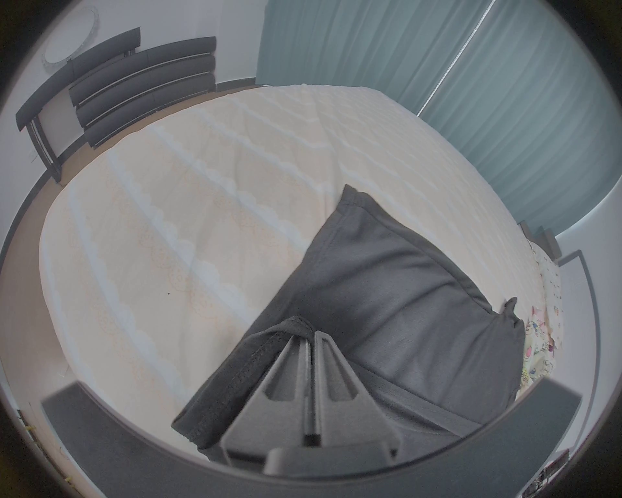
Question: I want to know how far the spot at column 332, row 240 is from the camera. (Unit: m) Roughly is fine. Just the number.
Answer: 0.15

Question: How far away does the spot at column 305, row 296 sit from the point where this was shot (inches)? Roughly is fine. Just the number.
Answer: 5

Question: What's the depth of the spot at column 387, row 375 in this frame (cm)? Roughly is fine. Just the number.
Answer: 11

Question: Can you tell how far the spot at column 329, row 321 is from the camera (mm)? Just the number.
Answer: 124

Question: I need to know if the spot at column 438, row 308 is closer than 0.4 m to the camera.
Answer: yes

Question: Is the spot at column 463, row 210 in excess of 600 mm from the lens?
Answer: no

